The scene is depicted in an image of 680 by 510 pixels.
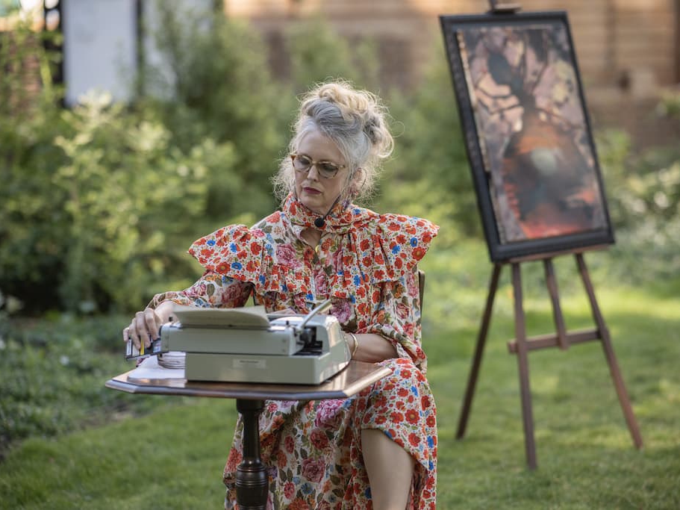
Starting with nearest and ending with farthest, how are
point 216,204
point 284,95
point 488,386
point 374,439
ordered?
1. point 374,439
2. point 488,386
3. point 216,204
4. point 284,95

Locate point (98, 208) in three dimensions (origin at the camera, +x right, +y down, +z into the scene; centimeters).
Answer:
(-163, -31, 1199)

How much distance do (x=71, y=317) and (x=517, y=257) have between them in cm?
477

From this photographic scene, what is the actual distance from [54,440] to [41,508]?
4.22 ft

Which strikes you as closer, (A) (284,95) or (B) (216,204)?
(B) (216,204)

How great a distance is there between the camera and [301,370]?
13.6 feet

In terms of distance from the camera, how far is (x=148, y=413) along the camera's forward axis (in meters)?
9.09

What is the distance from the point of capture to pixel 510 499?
22.7 ft

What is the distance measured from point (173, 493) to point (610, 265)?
31.9 ft

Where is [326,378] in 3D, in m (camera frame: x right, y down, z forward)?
(-0.03, 0.30, 4.29)

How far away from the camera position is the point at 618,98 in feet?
77.8

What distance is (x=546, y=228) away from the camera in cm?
789

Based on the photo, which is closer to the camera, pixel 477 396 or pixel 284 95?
pixel 477 396

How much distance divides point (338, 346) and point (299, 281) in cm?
86

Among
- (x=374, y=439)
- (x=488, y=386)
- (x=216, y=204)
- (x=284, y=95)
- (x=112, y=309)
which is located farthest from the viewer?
(x=284, y=95)

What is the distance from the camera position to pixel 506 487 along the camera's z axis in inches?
282

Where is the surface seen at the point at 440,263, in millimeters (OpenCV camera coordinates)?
(930, 76, 16367)

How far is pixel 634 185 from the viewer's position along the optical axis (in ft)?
64.4

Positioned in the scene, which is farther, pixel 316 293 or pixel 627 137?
pixel 627 137

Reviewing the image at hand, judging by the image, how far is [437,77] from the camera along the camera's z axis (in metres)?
19.9

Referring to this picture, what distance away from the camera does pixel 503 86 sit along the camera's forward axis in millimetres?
7830

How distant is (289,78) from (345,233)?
17413mm

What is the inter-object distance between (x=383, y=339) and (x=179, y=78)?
10.8 m
